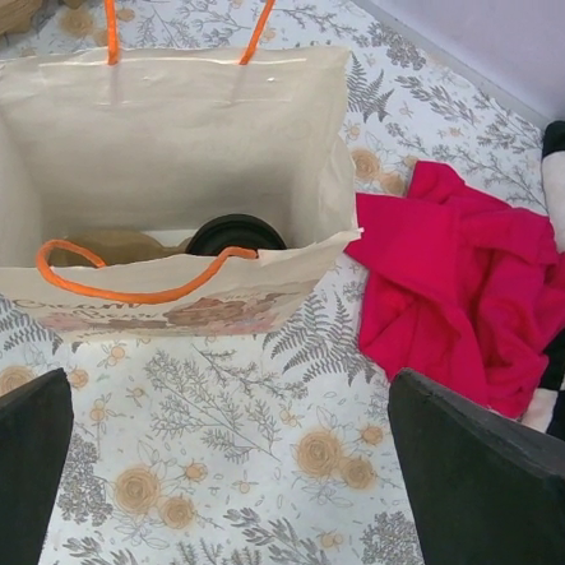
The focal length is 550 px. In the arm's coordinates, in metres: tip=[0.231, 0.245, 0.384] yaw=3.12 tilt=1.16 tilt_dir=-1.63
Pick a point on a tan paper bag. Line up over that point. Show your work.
Tan paper bag: at (153, 143)
Spot straight below the gripper: (197, 444)
Gap right in the picture ≈ -0.038 m
Gap up in the picture ≈ 0.202 m
Picture right, in the arm's axes = (cos(yaw), sin(yaw)) = (cos(3.12), sin(3.12)) = (-1.000, 0.022)
Picture up, in the arm's axes = (-sin(yaw), cos(yaw)) = (-0.022, -1.000)
Move = gap right · picture right + gap up · picture up = -0.038 · (-1.000, 0.022) + 0.202 · (-0.022, -1.000) = (0.034, -0.203) m
New position = tip + move = (0.231, 0.245) + (0.034, -0.203) = (0.265, 0.042) m
Length of the move = √(0.034² + (-0.203)²) = 0.206 m
Lined up before the move (within 0.02 m)? 0.206 ≥ 0.02, so no
